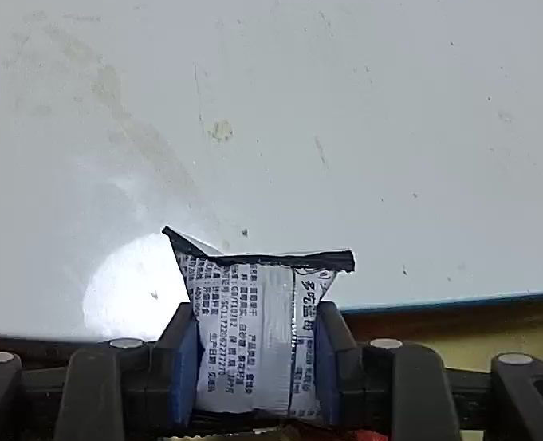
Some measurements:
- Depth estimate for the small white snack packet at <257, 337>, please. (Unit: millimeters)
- about 140 mm
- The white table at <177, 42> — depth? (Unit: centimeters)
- about 29.4 cm
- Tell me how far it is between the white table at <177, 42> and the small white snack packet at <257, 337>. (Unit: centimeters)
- about 20.0 cm
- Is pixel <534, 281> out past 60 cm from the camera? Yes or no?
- no
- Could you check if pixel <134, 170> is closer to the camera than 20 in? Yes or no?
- yes
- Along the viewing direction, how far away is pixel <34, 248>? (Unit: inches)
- about 9.6 in
